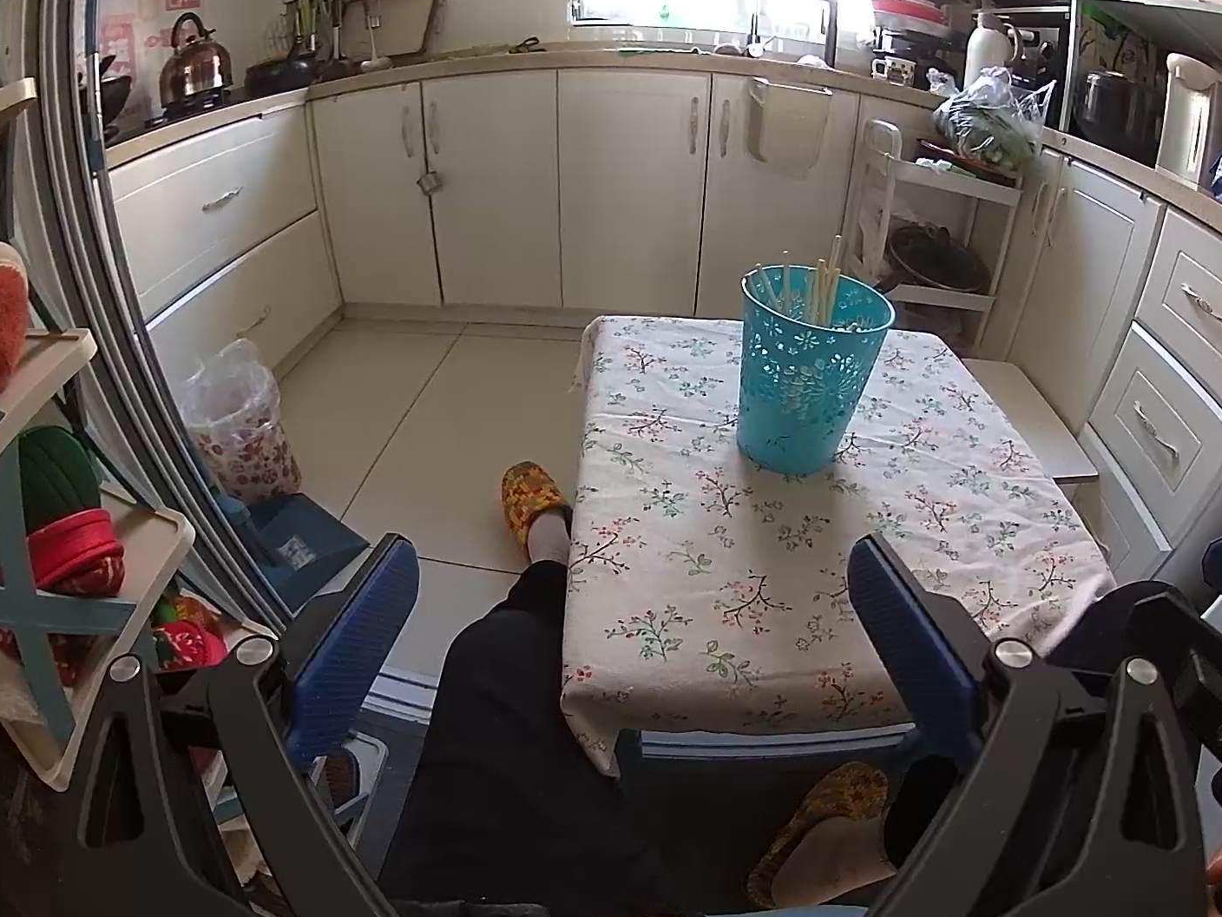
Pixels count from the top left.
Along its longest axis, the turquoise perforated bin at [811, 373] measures 191 millimeters.
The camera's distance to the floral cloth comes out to 372 millimeters.
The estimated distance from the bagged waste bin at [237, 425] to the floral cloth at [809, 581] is 954 millimeters.
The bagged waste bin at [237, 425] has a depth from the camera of 786 millimeters.
